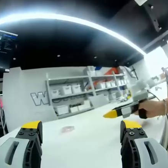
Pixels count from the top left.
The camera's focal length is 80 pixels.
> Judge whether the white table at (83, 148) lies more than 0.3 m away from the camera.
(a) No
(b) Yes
a
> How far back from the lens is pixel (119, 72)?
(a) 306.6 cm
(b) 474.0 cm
b
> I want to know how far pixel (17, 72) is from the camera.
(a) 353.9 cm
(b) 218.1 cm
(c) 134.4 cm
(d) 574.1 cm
b
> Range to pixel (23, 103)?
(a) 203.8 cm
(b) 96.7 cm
a
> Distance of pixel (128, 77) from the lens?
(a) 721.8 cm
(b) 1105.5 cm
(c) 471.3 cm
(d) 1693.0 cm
c
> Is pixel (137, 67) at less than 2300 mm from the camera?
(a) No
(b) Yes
a
